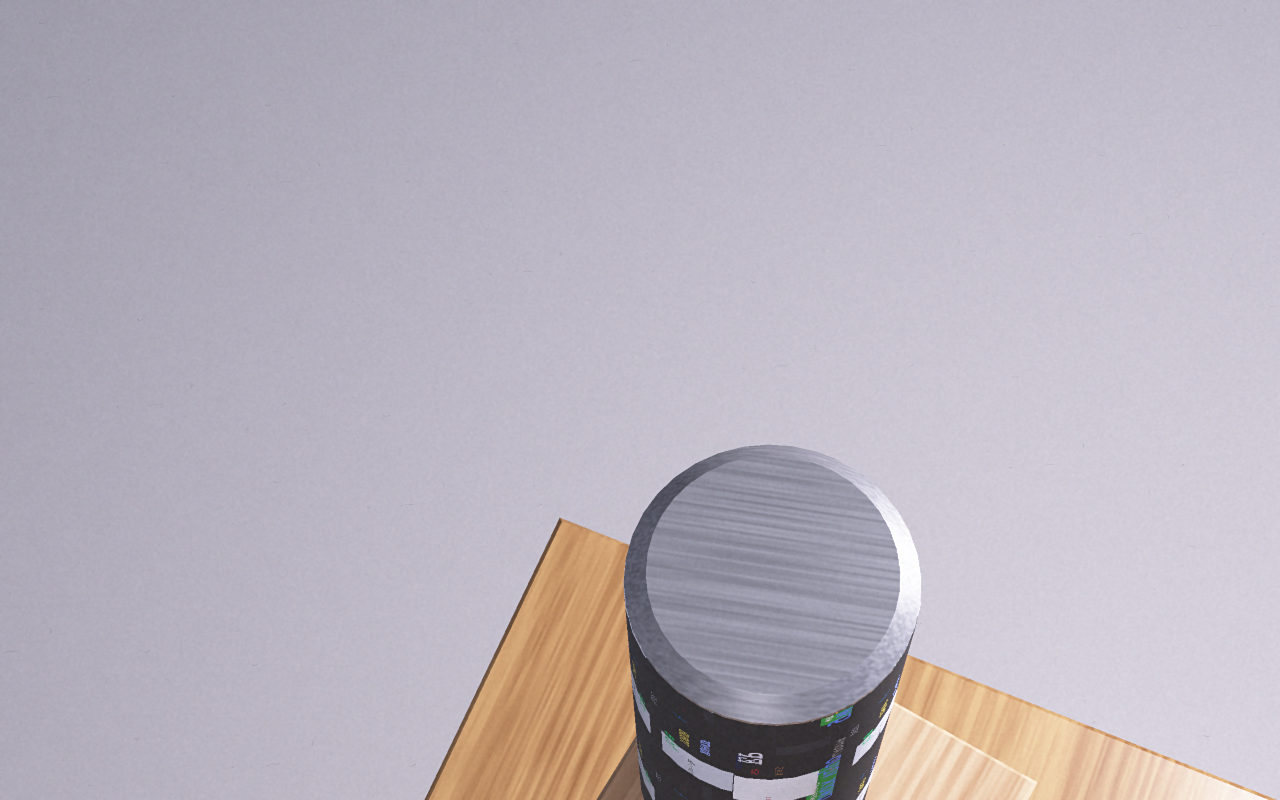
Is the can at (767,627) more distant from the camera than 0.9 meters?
No.

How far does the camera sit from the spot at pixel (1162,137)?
About 1.59 meters.

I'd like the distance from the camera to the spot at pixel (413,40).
About 1.65 meters.

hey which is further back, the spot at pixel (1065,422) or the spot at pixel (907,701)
The spot at pixel (1065,422).

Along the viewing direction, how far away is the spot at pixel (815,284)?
About 1.55 meters.

